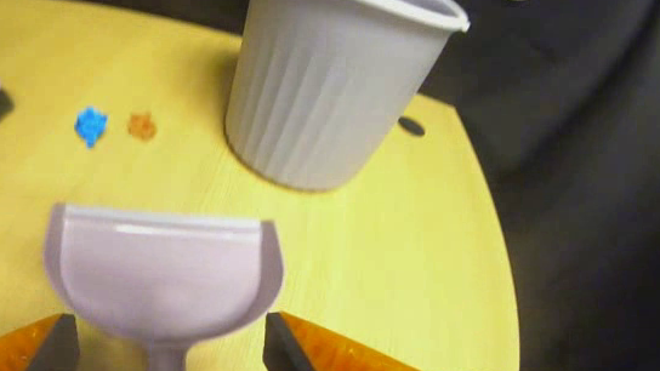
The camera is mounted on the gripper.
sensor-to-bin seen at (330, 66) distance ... 0.283 m
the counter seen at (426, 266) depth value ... 0.407 m
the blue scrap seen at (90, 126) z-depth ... 0.334 m
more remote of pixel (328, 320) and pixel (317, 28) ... Pixel (328, 320)
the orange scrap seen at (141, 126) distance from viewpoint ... 0.375 m
